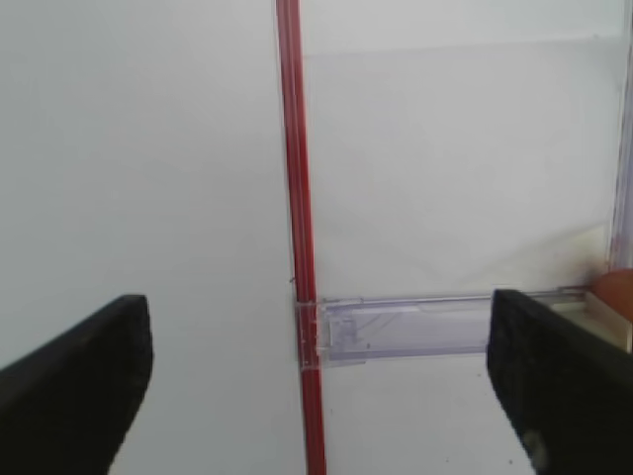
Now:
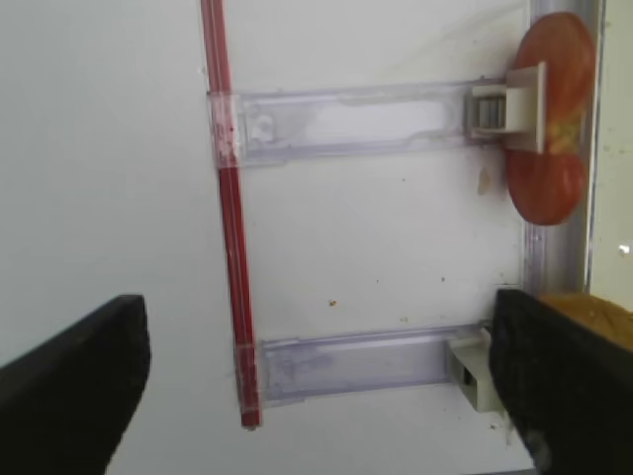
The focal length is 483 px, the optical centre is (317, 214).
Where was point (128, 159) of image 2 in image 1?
[218, 354]
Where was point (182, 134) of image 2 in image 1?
[268, 333]
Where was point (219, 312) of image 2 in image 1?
out of view
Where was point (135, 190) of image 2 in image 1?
[224, 379]
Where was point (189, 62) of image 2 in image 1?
[278, 274]
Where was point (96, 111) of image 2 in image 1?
[191, 315]
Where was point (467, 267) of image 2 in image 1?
hidden
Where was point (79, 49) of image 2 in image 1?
[178, 264]
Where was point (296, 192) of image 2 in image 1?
[372, 382]
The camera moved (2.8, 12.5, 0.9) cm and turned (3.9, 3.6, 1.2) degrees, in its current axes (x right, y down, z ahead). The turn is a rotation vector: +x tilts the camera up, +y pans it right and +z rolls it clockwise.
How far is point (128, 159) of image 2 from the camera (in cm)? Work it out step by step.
Same point in image 1: (218, 354)
Lens distortion: small
Without the rotation = (218, 354) rotated by (-3.9, -3.6, -1.2) degrees = (187, 395)
Disparity in y = 395 - 159 = 236 px
Pixels from centre = 395 - 214 = 181 px
Depth = (focal length * move down - pixels from centre * move ahead) / disparity = (483 * 12.5 - 181 * 0.9) / 236 = (6037.5 - 162.9) / 236 = 5874.6 / 236 = 24.9 cm
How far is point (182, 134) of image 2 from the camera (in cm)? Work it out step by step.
Same point in image 1: (268, 333)
Lens distortion: small
Without the rotation = (268, 333) rotated by (-3.9, -3.6, -1.2) degrees = (239, 371)
Disparity in y = 371 - 134 = 237 px
Pixels from centre = 371 - 214 = 157 px
Depth = (focal length * move down - pixels from centre * move ahead) / disparity = (483 * 12.5 - 157 * 0.9) / 237 = (6037.5 - 141.3) / 237 = 5896.2 / 237 = 24.9 cm
